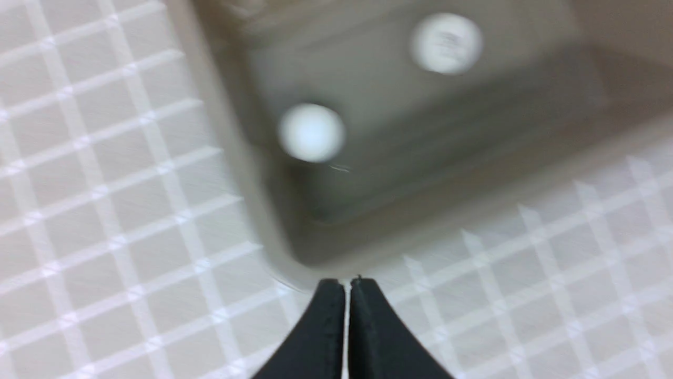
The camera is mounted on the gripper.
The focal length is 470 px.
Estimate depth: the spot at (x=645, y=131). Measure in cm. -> 27.4
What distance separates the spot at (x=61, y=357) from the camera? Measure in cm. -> 32.7
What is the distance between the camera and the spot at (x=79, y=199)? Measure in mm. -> 338
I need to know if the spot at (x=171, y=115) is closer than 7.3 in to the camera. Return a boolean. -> false
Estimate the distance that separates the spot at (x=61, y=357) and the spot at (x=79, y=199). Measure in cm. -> 10.9
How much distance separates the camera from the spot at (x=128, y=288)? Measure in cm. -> 33.5
